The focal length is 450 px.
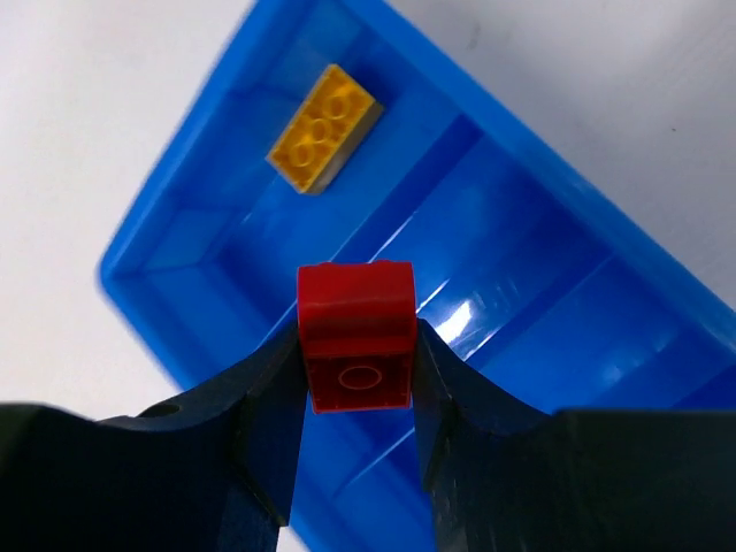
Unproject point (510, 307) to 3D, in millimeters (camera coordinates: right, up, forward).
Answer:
(70, -18, 239)

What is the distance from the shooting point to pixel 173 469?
0.052m

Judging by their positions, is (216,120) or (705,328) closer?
(705,328)

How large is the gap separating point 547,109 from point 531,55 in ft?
0.094

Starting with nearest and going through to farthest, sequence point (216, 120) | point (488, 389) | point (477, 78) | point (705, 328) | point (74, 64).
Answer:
1. point (488, 389)
2. point (705, 328)
3. point (216, 120)
4. point (477, 78)
5. point (74, 64)

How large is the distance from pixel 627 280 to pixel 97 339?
389 mm

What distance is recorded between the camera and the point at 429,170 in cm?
24.6

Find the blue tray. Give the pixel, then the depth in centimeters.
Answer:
(518,265), 23.5 centimeters

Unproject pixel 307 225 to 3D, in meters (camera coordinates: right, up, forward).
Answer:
(-0.044, 0.029, 0.280)

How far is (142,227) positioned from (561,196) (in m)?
0.196

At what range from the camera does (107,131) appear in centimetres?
34.0

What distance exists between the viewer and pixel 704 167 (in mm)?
205

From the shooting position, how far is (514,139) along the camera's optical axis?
0.509 ft

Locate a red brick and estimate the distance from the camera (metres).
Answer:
[354, 328], 0.124 metres

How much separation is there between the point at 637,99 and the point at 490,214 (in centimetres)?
8.6

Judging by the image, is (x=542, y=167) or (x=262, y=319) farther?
(x=262, y=319)

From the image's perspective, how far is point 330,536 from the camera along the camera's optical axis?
0.213 m

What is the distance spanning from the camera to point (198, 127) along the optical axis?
0.207 metres

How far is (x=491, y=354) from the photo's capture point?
0.805 feet
